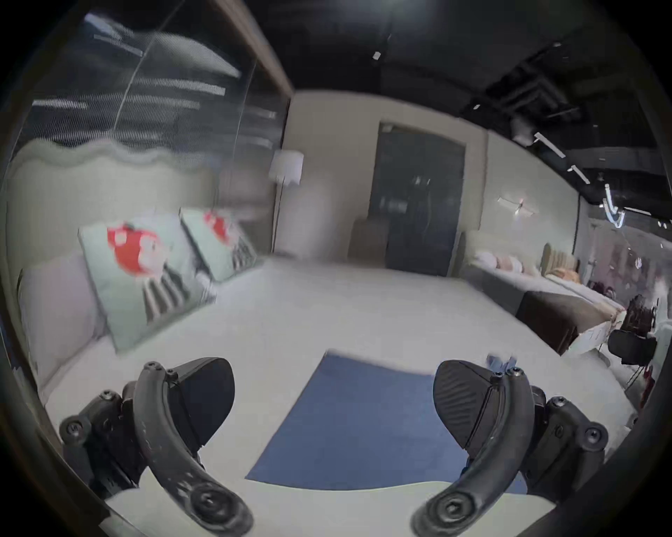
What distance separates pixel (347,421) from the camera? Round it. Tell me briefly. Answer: 0.3 m or so.
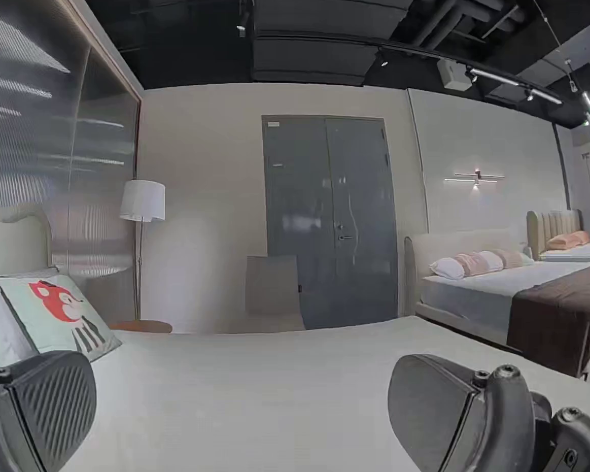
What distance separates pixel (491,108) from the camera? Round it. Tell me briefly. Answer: 3.6 m or so.
